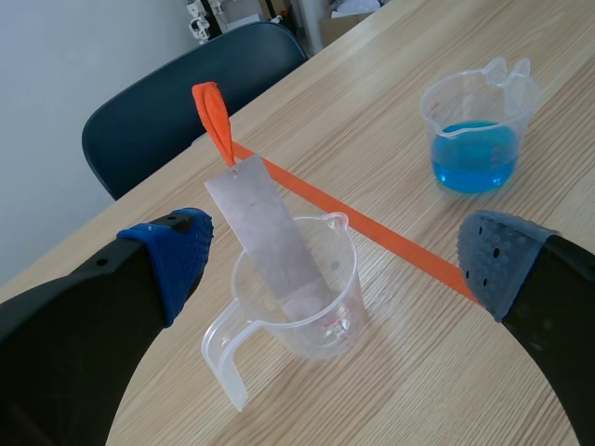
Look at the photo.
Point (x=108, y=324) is 0.227 m above the table.
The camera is 0.283 m above the table.
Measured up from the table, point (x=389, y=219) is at 0.000 m.
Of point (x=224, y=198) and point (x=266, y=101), point (x=266, y=101) is lower.
